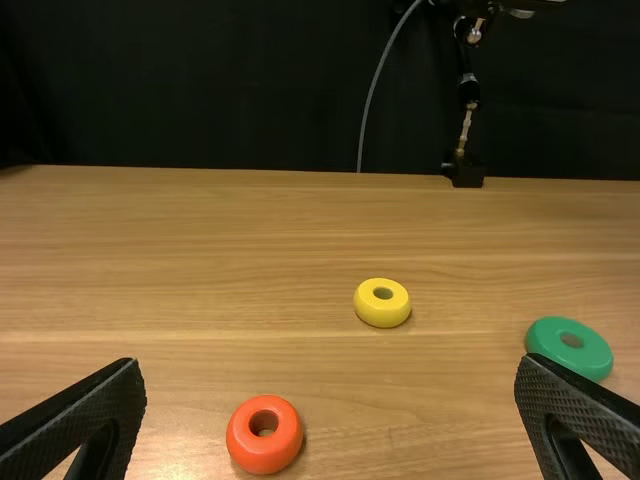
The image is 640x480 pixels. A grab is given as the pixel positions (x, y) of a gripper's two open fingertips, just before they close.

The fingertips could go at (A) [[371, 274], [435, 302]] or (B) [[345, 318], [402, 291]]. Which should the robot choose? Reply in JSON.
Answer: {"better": "B", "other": "misses"}

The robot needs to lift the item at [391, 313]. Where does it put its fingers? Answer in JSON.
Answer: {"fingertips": [[340, 301], [421, 317]]}

